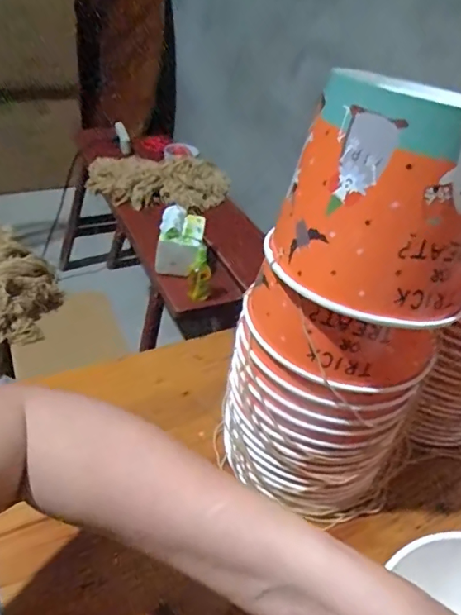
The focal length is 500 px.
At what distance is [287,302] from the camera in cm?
37.7

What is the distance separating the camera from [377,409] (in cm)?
39.5

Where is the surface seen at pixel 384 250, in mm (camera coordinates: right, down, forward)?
(98, -36, 312)

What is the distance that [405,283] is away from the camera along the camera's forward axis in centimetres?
32.2

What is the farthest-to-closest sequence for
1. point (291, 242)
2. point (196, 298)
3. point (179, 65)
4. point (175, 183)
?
point (179, 65), point (175, 183), point (196, 298), point (291, 242)

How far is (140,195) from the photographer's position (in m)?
1.304

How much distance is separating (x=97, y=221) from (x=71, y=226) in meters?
0.092

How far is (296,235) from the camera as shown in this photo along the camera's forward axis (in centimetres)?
34.7

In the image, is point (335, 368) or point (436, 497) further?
point (436, 497)

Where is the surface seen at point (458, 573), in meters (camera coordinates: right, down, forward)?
(0.141, 0.164, 0.303)

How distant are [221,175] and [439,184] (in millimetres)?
1143

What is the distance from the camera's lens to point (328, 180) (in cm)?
31.8

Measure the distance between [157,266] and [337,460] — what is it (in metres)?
0.713

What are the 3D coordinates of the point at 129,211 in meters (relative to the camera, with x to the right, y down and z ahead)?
(-0.266, -0.253, 1.310)

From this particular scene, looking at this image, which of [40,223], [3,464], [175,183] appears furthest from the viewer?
[40,223]

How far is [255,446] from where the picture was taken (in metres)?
0.450

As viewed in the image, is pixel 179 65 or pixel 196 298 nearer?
pixel 196 298

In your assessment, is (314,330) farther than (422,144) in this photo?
Yes

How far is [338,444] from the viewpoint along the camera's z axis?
0.411 metres

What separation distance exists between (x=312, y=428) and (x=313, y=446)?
18 millimetres

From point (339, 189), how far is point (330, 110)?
55mm

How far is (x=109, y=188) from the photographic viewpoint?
1311 millimetres

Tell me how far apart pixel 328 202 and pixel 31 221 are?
5.084ft
